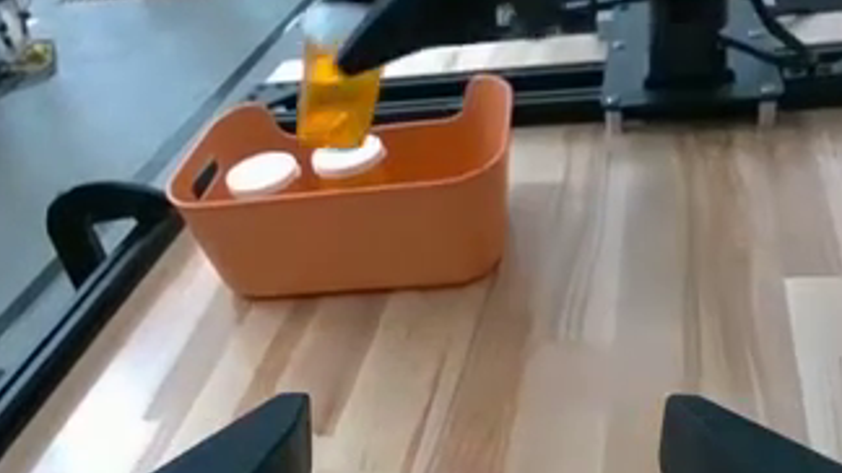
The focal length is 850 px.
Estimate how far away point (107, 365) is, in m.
0.498
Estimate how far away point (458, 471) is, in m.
0.385
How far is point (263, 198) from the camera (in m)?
0.465
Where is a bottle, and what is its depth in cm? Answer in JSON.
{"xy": [336, 97], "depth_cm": 41.2}
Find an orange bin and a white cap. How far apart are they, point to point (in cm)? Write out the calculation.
Orange bin: pixel (401, 232), depth ≈ 46.9 cm
White cap: pixel (268, 170), depth ≈ 51.6 cm
Difference across the image ≈ 9.2 cm
Depth difference = 51.6 - 46.9 = 4.7 cm
Straight-line distance = √(difference across the image² + depth difference²) = √(9.2² + 4.7²) = 10.3 cm
